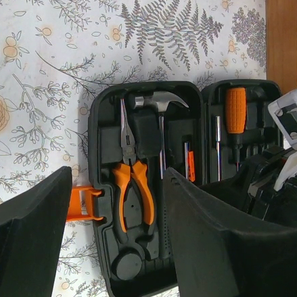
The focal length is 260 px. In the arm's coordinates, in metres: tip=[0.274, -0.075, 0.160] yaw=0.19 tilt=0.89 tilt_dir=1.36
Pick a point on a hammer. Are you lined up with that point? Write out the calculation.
Hammer: pixel (160, 101)
Spot straight below the gripper: (57, 145)
Error right in the image: about 0.112 m
Error up in the image: about 0.050 m
Image right, in the arm's axes = (cos(yaw), sin(yaw)) = (cos(0.19), sin(0.19)) = (0.982, 0.189)
Image up, in the arm's axes = (-sin(yaw), cos(yaw)) = (-0.189, 0.982)
Move = error right * image right + error up * image up = 0.112 * (0.982, 0.189) + 0.050 * (-0.189, 0.982) = (0.101, 0.070) m
Goal = tip + move = (0.274, -0.075) + (0.101, 0.070) = (0.375, -0.005) m
Length of the move = sqrt(0.101^2 + 0.070^2) = 0.123 m
Lined up (within 0.02 m)? 0.123 >= 0.02, so no
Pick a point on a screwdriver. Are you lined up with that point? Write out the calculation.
Screwdriver: pixel (235, 109)
Spot straight below the gripper: (57, 145)
Error right in the image: about 0.230 m
Error up in the image: about 0.042 m
Image right, in the arm's axes = (cos(yaw), sin(yaw)) = (cos(0.19), sin(0.19)) = (0.982, 0.189)
Image up, in the arm's axes = (-sin(yaw), cos(yaw)) = (-0.189, 0.982)
Move = error right * image right + error up * image up = 0.230 * (0.982, 0.189) + 0.042 * (-0.189, 0.982) = (0.218, 0.085) m
Goal = tip + move = (0.274, -0.075) + (0.218, 0.085) = (0.492, 0.010) m
Length of the move = sqrt(0.218^2 + 0.085^2) = 0.234 m
Lined up (within 0.02 m)? 0.234 >= 0.02, so no
